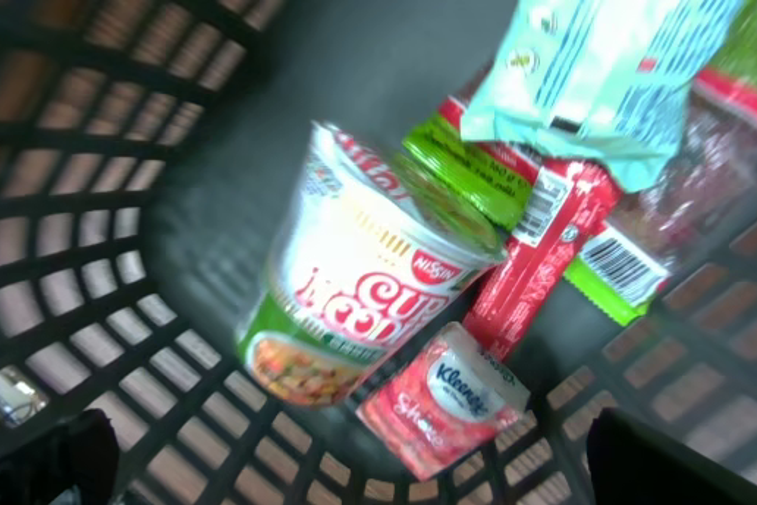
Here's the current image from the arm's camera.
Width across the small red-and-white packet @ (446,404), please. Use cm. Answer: 5.0
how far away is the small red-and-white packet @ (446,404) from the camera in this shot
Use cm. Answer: 22.7
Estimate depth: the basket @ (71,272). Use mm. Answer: 235
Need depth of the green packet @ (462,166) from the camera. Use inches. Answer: 8.7
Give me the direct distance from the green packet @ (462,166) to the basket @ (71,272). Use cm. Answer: 19.7
